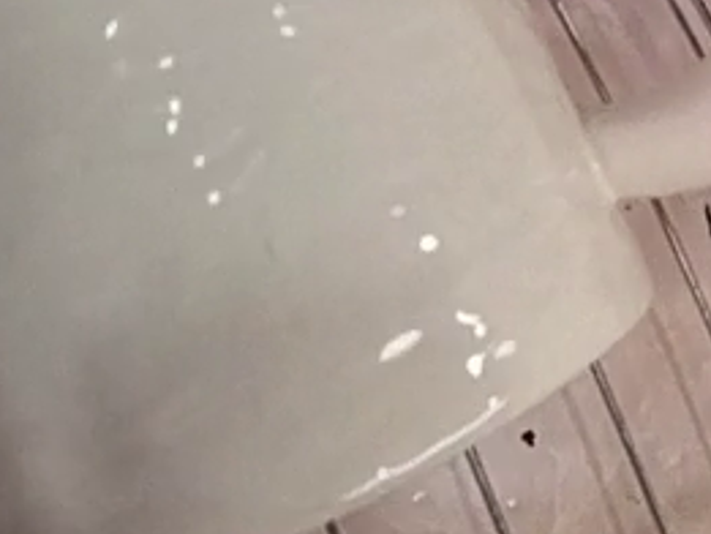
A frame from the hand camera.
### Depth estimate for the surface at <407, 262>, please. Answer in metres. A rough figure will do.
0.08 metres.

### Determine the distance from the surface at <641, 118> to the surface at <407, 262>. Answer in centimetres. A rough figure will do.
4 centimetres.

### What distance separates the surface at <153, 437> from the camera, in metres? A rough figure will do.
0.08 metres.

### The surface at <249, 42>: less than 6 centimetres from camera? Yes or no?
No.

